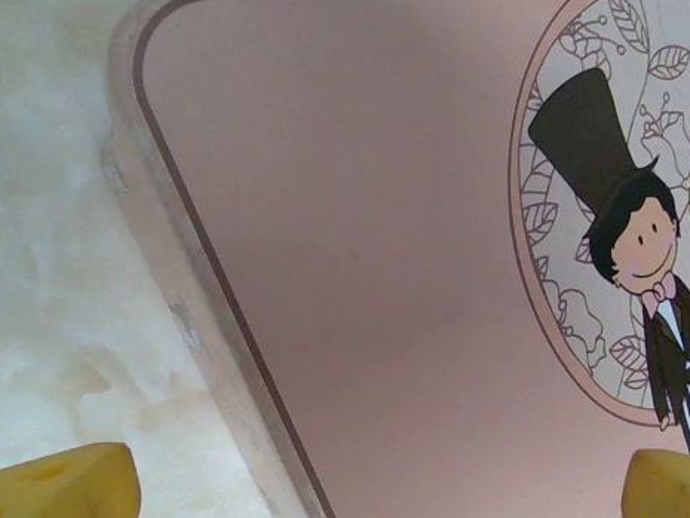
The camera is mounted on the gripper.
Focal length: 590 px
Q1. Please tell me the depth of the point at [380, 472] as seen from the camera.
A1. 10.8cm

Q2. Could you estimate how far the point at [15, 336] is from the camera?
A2. 15.9cm

Q3. Distance of the point at [345, 397] from the lens?
A3. 10.5cm

Q4. What distance is the point at [619, 256] from the camera at?
A4. 13.5cm

Q5. I want to know how far the point at [100, 162] is from the camera.
A5. 16.8cm

Q6. distance the point at [573, 364] and the point at [434, 135]
A6. 6.1cm

Q7. For this image, determine the depth of the point at [573, 364].
A7. 12.9cm

